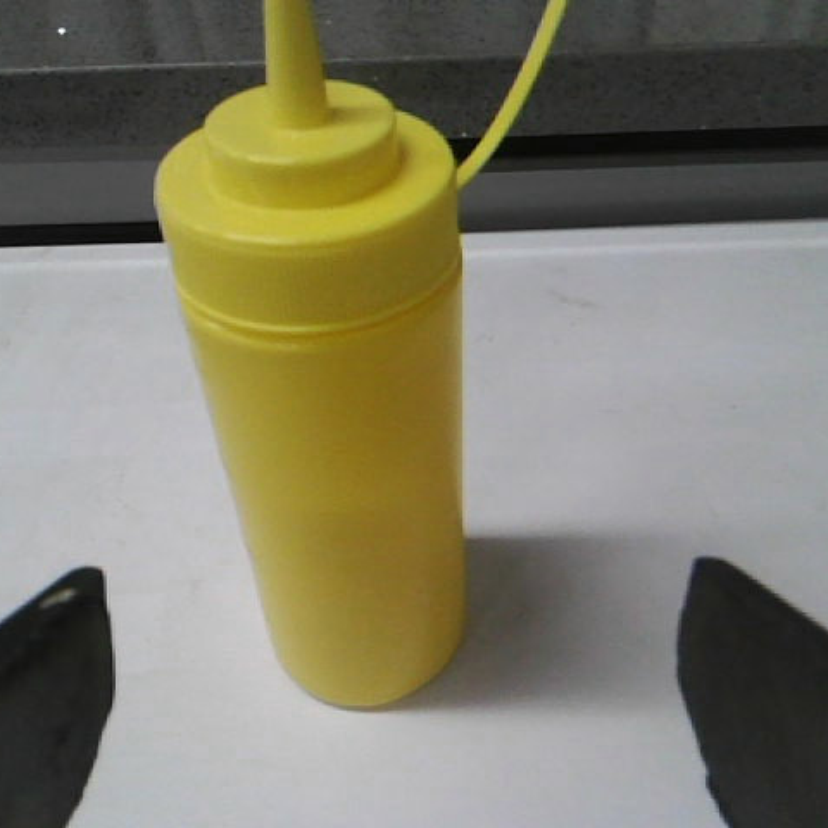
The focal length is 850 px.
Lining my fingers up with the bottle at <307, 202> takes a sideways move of 0.021 m to the left.
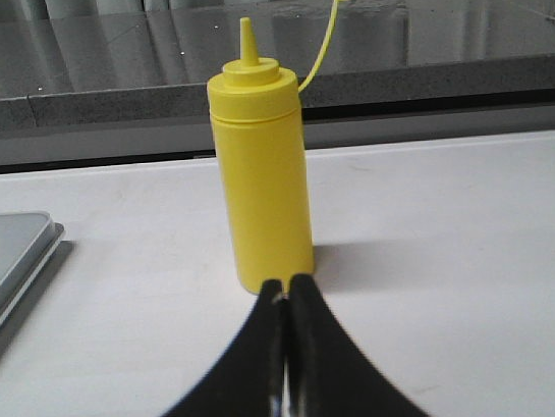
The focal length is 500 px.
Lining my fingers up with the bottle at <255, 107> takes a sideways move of 0.025 m to the left.
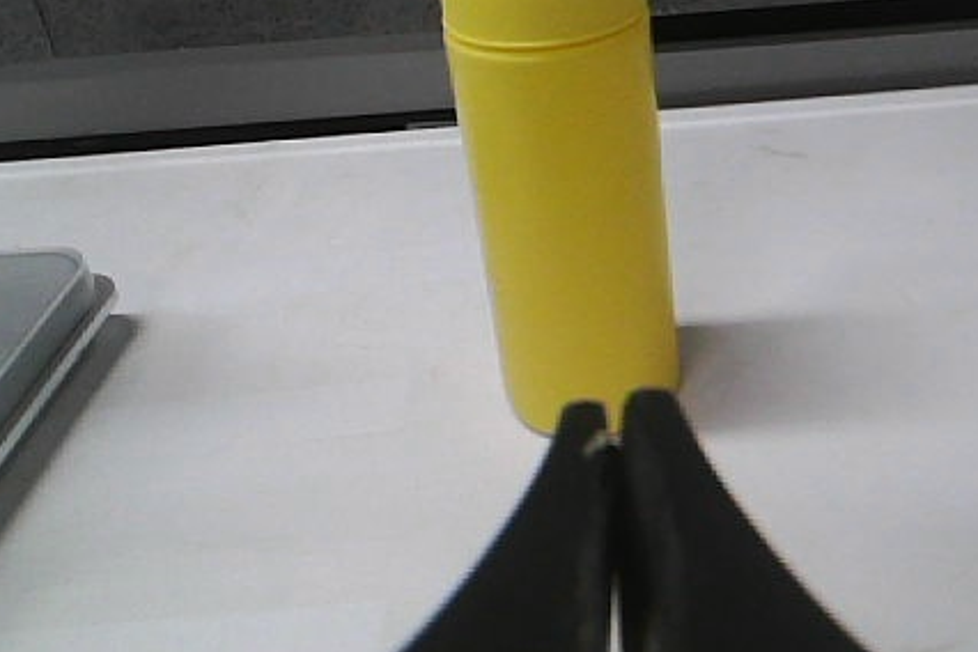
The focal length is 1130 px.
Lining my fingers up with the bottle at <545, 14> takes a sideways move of 0.025 m to the left.
